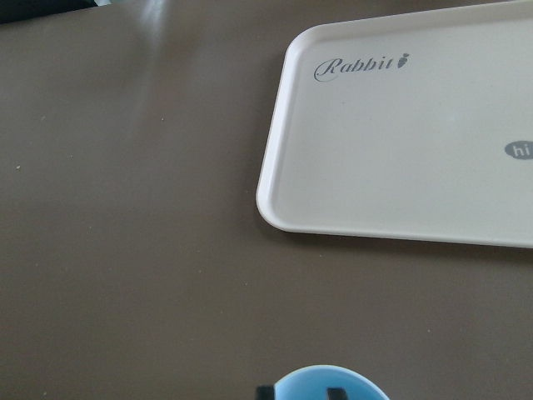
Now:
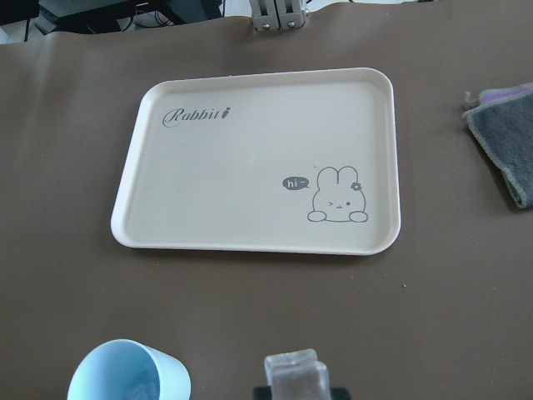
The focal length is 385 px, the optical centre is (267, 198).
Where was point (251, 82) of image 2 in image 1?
[437, 20]
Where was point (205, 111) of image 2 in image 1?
[372, 60]
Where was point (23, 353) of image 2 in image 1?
[146, 360]
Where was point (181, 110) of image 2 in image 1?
[339, 60]
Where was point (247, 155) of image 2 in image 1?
[443, 113]
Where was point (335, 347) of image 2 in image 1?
out of view
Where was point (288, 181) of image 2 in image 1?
[514, 147]
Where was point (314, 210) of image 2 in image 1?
out of view
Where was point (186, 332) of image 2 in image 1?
[374, 354]
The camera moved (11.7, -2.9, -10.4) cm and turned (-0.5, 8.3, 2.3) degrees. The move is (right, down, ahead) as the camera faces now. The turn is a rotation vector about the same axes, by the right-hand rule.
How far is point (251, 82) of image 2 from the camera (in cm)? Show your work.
Match in image 1: (437, 20)
Lens distortion: small
Without the rotation = (437, 20) rotated by (0.5, -8.3, -2.3) degrees = (368, 20)
Disparity in x = 368 - 251 = 117 px
Pixels from centre = 368 - 267 = 101 px
Depth = (focal length * move right - pixels from centre * move ahead) / disparity = (385 * 11.7 - 101 * (-10.4)) / 117 = (4504.5 - (-1050.4)) / 117 = 5554.9 / 117 = 47.5 cm
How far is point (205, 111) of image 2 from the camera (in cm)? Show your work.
Match in image 1: (372, 60)
Lens distortion: small
Without the rotation = (372, 60) rotated by (0.5, -8.3, -2.3) degrees = (309, 57)
Disparity in x = 309 - 205 = 104 px
Pixels from centre = 309 - 267 = 42 px
Depth = (focal length * move right - pixels from centre * move ahead) / disparity = (385 * 11.7 - 42 * (-10.4)) / 104 = (4504.5 - (-436.8)) / 104 = 4941.3 / 104 = 47.5 cm
